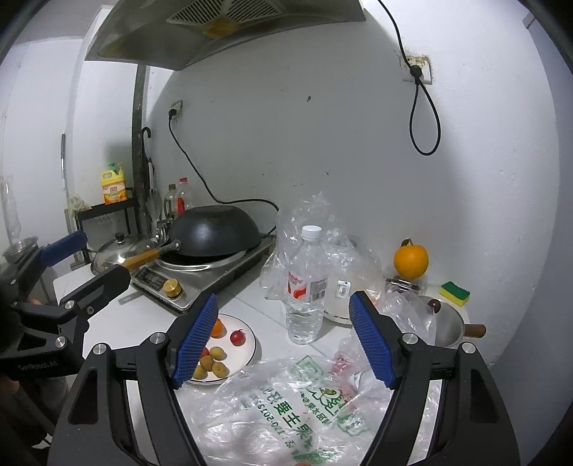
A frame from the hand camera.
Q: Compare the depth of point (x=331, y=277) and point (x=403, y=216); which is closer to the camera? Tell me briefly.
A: Point (x=331, y=277) is closest.
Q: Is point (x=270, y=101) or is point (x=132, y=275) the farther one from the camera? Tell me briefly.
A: Point (x=270, y=101) lies farther out.
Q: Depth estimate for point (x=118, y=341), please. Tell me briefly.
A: The camera is 0.34 metres from point (x=118, y=341).
